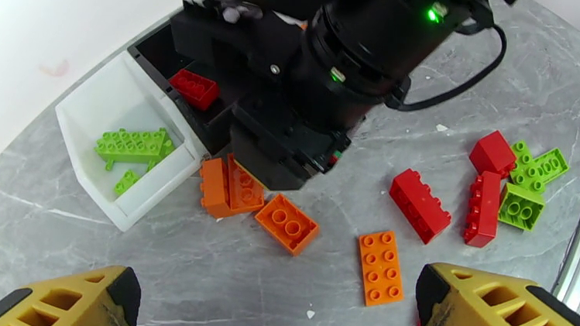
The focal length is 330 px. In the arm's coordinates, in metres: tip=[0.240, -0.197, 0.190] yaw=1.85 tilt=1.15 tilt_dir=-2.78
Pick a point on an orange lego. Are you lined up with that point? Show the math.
Orange lego: at (381, 267)
Where the gripper would land if lowered straight down: (315, 320)
Error right in the image ≈ 0.057 m
Error up in the image ≈ 0.041 m
Image right, in the arm's axes = (cos(yaw), sin(yaw)) = (cos(1.85), sin(1.85)) = (-0.276, 0.961)
Image up, in the arm's axes = (-sin(yaw), cos(yaw)) = (-0.961, -0.276)
Move = error right × image right + error up × image up = 0.057 × (-0.276, 0.961) + 0.041 × (-0.961, -0.276) = (-0.055, 0.043) m
New position = tip + move = (0.240, -0.197) + (-0.055, 0.043) = (0.185, -0.154) m
Length of the move = √((-0.055)² + 0.043²) = 0.070 m
Lined up (within 0.02 m)? 0.070 ≥ 0.02, so no
